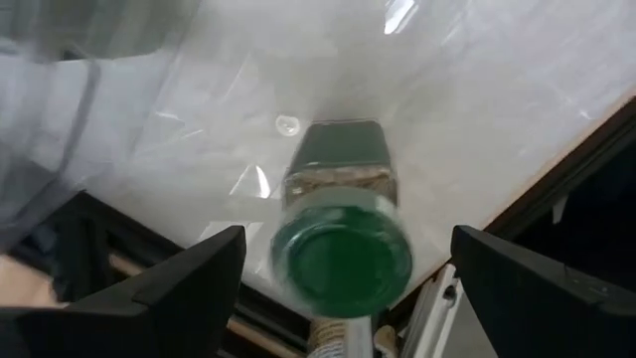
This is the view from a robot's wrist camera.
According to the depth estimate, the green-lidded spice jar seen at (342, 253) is 9.6 cm from the camera.
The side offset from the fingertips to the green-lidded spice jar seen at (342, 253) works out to 0.4 cm left.
